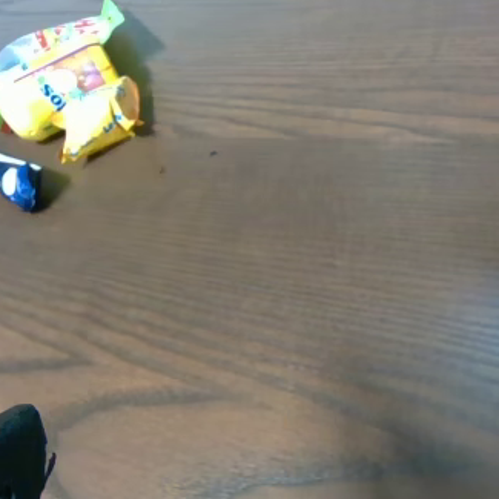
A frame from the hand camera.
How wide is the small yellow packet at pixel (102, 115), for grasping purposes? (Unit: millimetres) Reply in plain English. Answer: About 40 millimetres across.
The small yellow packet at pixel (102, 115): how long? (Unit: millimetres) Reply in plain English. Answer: Estimated 59 millimetres.
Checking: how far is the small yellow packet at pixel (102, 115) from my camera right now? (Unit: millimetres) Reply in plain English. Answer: 363 millimetres from the camera.
